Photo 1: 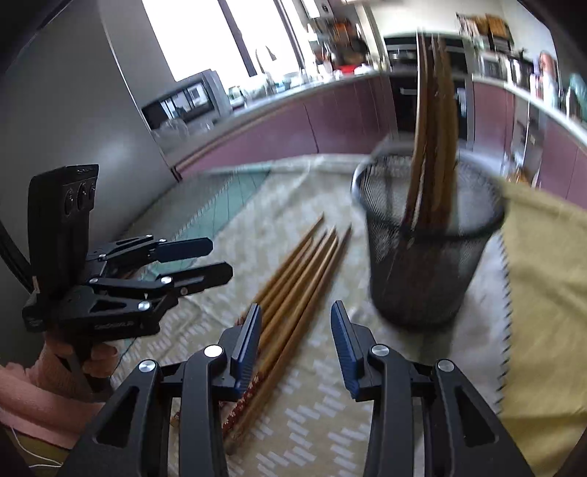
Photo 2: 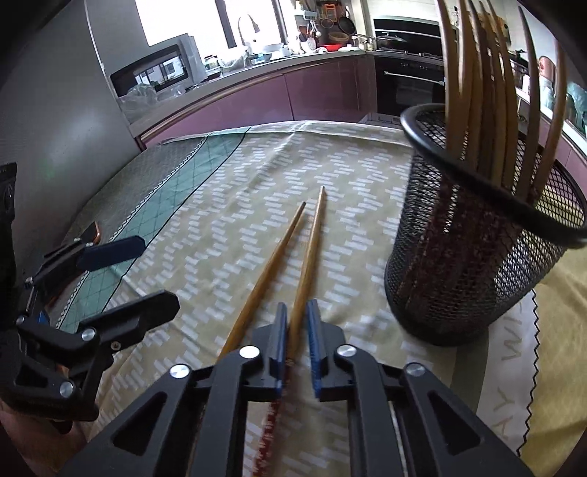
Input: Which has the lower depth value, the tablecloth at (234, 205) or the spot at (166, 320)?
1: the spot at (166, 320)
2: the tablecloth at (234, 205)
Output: 1
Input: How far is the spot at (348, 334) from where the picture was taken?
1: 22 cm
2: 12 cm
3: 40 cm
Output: 2
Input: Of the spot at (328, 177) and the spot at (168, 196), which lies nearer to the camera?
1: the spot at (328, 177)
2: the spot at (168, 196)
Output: 1
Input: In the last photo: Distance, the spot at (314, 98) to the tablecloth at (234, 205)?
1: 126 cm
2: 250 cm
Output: 1
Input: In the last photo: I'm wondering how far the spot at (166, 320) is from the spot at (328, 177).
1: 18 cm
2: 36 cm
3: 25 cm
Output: 1
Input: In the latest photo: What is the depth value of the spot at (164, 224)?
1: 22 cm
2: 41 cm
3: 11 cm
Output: 1
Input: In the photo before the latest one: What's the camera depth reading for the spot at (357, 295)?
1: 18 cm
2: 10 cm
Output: 1
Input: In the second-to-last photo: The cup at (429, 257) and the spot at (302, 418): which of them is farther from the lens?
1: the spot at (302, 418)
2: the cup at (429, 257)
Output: 1
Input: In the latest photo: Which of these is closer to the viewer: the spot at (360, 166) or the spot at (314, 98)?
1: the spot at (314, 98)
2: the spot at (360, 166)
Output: 2
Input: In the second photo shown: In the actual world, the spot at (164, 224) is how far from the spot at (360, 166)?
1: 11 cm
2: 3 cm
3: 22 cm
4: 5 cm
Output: 3
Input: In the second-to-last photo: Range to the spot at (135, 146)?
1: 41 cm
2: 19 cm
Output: 1
